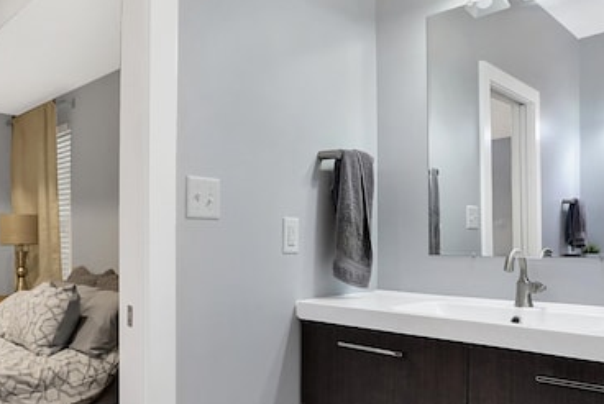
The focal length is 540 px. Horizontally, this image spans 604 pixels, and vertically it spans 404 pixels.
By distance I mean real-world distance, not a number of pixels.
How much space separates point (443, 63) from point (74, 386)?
2.24m

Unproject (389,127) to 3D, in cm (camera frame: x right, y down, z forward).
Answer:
(36, -30, 228)

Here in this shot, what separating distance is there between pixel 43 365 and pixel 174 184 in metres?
1.65

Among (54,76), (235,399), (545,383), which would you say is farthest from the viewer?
(54,76)

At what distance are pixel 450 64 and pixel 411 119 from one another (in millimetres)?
244

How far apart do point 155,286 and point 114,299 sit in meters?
1.59

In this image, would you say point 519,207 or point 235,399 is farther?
point 519,207

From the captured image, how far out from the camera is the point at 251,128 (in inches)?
68.3

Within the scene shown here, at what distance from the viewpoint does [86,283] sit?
11.7 feet

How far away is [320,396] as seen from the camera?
5.88 feet

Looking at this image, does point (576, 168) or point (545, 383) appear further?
point (576, 168)

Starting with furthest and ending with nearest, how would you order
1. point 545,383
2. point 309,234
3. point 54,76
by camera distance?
point 54,76
point 309,234
point 545,383

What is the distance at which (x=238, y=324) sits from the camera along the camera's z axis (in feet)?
5.39

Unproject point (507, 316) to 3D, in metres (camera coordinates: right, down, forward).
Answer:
(0.64, 0.36, 1.72)

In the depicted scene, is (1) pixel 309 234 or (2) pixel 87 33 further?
(2) pixel 87 33

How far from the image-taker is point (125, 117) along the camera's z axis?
1496mm

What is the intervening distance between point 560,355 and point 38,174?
14.6ft

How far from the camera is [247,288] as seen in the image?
5.50 ft

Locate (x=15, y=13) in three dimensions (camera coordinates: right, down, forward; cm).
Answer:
(-156, -102, 290)

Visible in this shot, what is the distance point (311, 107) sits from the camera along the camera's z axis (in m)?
1.96

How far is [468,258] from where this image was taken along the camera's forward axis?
204 cm

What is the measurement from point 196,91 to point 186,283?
559mm

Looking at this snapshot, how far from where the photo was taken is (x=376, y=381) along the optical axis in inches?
64.4
